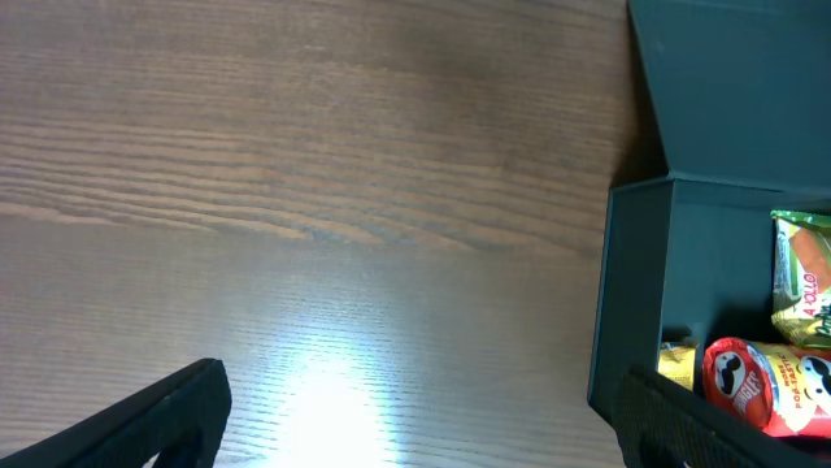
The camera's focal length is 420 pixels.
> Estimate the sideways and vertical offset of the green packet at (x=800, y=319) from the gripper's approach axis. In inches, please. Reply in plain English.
Move 11.8 in to the right and 5.1 in down.
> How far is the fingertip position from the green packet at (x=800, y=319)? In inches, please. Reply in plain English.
The gap is 15.0 in.
